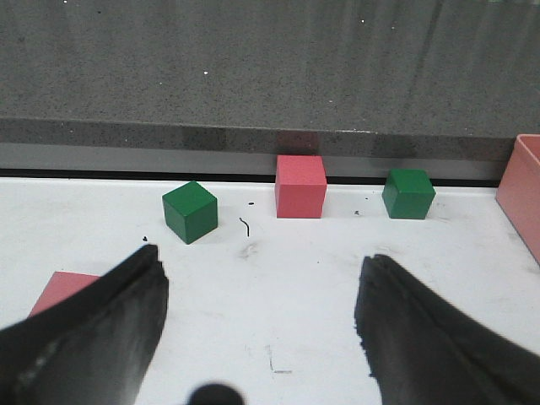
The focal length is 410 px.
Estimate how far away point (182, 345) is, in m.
0.406
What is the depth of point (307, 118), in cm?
56.4
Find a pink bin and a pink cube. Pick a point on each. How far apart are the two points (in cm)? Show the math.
Pink bin: pixel (518, 193), depth ≈ 54.3 cm
Pink cube: pixel (300, 176), depth ≈ 52.0 cm
Difference across the image ≈ 28.5 cm
Depth difference = 54.3 - 52.0 = 2.3 cm
Total distance = sqrt(difference across the image^2 + depth difference^2) = sqrt(28.5^2 + 2.3^2) = 28.6 cm
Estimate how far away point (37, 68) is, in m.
0.621
